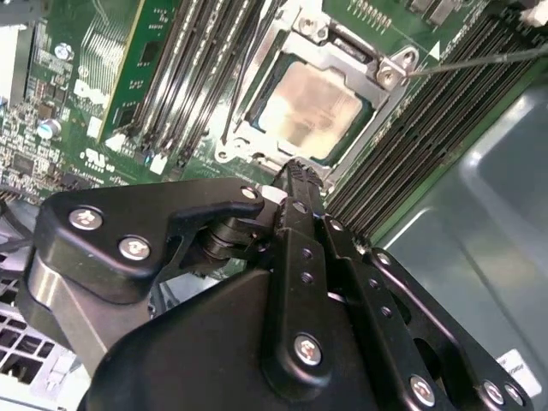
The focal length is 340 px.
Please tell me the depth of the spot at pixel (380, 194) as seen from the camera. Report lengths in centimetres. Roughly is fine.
21 centimetres.
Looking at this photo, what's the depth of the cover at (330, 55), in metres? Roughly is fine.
0.16 metres.
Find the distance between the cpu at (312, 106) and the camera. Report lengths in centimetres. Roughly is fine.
17 centimetres.
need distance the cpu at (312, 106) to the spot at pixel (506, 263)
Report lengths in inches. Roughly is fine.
4 inches.
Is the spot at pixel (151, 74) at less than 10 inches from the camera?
Yes.
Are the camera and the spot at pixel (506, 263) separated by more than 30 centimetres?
No.
